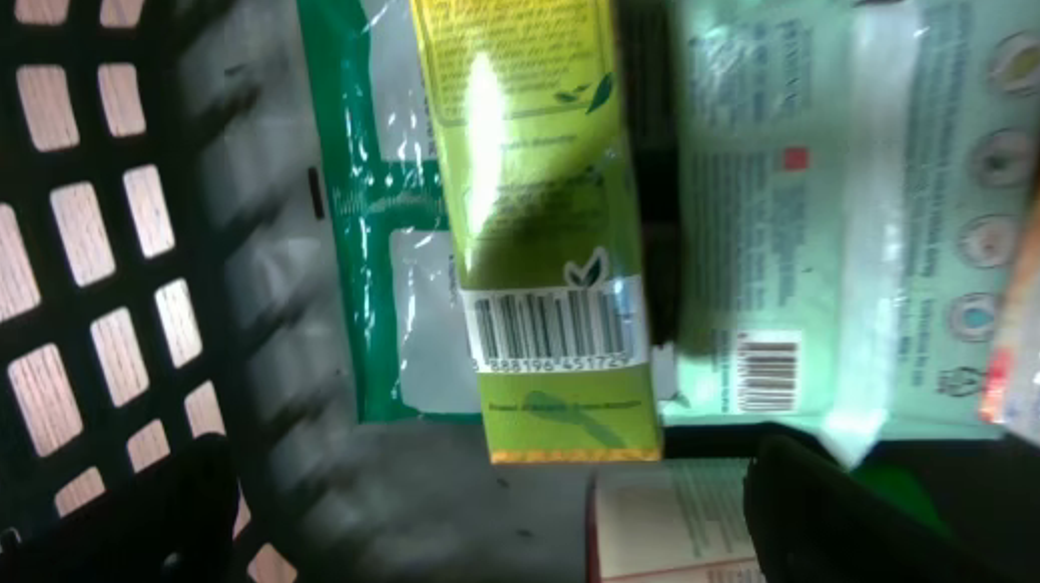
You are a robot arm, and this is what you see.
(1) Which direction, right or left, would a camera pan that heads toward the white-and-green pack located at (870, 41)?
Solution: right
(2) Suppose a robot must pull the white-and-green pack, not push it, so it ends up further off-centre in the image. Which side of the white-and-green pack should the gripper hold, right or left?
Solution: right
